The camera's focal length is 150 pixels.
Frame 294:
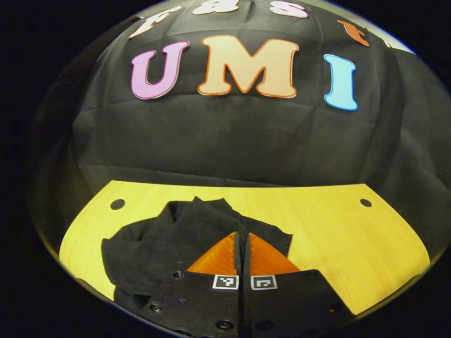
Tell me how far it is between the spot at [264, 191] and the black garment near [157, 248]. 34.1 cm
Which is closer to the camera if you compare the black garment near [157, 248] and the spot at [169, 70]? The black garment near [157, 248]
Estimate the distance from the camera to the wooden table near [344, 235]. 22.7 cm
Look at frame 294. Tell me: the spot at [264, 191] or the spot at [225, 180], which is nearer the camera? The spot at [264, 191]
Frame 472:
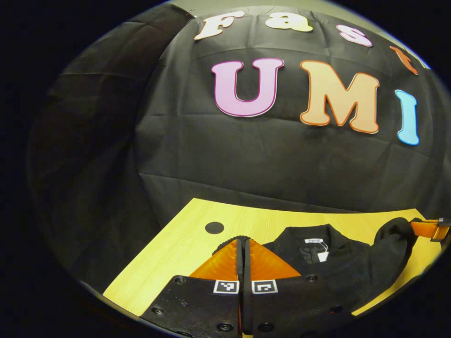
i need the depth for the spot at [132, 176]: 66.7 cm
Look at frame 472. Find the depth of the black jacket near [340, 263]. 18.0 cm
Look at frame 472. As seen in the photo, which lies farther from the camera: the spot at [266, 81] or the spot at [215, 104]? The spot at [215, 104]
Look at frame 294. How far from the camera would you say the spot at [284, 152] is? 50.9 cm
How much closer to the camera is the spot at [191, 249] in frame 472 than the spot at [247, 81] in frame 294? 12.4 cm
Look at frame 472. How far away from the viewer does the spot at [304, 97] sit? 40.8 cm
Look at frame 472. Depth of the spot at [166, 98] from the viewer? 60.1 cm
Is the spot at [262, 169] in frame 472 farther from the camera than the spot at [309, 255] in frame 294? Yep
